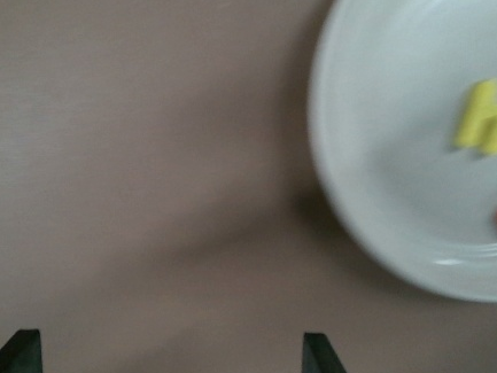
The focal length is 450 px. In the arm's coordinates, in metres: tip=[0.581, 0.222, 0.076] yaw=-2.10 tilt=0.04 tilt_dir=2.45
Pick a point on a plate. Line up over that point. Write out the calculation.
Plate: pixel (456, 1)
Where the gripper would land: (184, 268)
Offset right in the image ≈ 0.134 m
Offset up in the image ≈ 0.136 m
Image right, in the arm's axes = (cos(yaw), sin(yaw)) = (cos(-2.10), sin(-2.10)) = (-0.505, -0.863)
Image up, in the arm's axes = (-sin(yaw), cos(yaw)) = (0.863, -0.505)
Move = offset right × image right + offset up × image up = 0.134 × (-0.505, -0.863) + 0.136 × (0.863, -0.505) = (0.050, -0.184) m
Target = tip + move = (0.581, 0.222) + (0.050, -0.184) = (0.631, 0.038) m
Distance to move = √(0.050² + (-0.184)²) = 0.191 m
Lined up before the move (within 0.02 m)? 0.191 ≥ 0.02, so no
